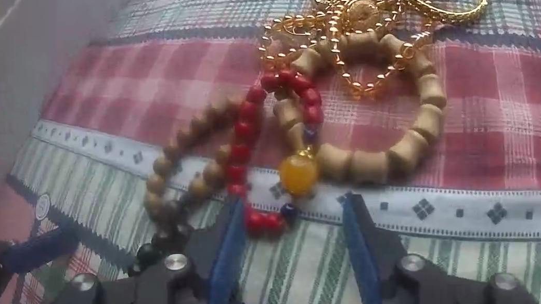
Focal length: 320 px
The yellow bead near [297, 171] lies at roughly 130mm from the camera.
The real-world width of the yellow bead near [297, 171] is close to 16mm.
